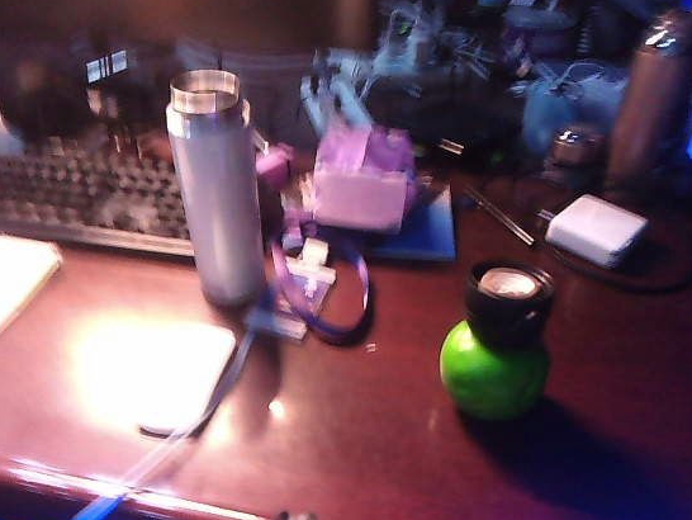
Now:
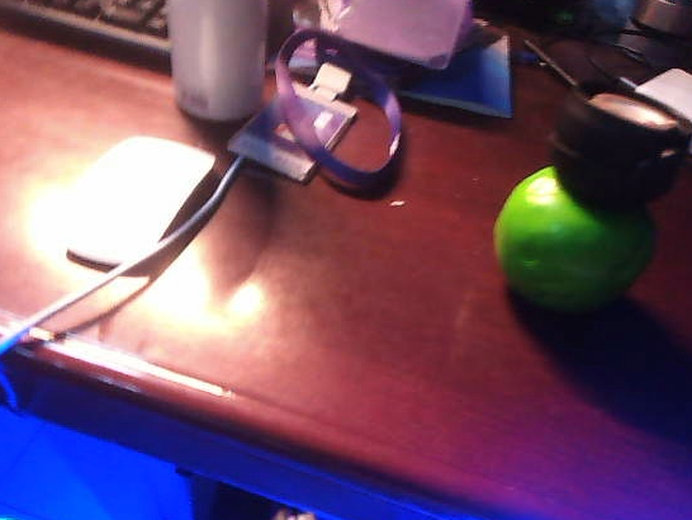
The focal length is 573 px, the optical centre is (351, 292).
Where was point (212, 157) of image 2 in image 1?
[231, 333]
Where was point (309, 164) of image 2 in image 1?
[303, 324]
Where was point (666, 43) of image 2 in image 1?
[577, 173]
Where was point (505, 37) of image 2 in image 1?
[446, 190]
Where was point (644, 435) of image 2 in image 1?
[562, 509]
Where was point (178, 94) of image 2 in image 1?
[202, 286]
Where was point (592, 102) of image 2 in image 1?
[480, 282]
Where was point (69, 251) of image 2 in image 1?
[140, 427]
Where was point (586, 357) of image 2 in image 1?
[517, 453]
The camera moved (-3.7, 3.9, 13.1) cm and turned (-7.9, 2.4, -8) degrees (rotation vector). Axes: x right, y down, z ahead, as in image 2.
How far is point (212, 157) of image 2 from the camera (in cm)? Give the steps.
In image 1: (231, 333)
Lens distortion: small
Corrected for the turn = (231, 333) rotated by (7.9, -2.4, 8) degrees = (206, 235)
Shift in y = 235 - 157 = 78 px
Pixels from centre = 235 - 292 = -57 px
Depth = (focal length · move down - pixels from centre · move ahead) / shift = (573 · 3.9 - (-57) · 13.1) / 78 = (2234.7 - (-746.7)) / 78 = 2981.4 / 78 = 38.2 cm
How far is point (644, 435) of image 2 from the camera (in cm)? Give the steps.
In image 1: (562, 509)
Lens distortion: small
Corrected for the turn = (562, 509) rotated by (7.9, -2.4, 8) degrees = (502, 444)
Shift in x = 502 - 644 = -142 px
Pixels from centre = 502 - 351 = 151 px
Depth = (focal length · move right - pixels from centre · move ahead) / shift = (573 · (-3.7) - 151 · 13.1) / (-142) = (-2120.1 - 1978.1) / (-142) = -4098.2 / (-142) = 28.9 cm
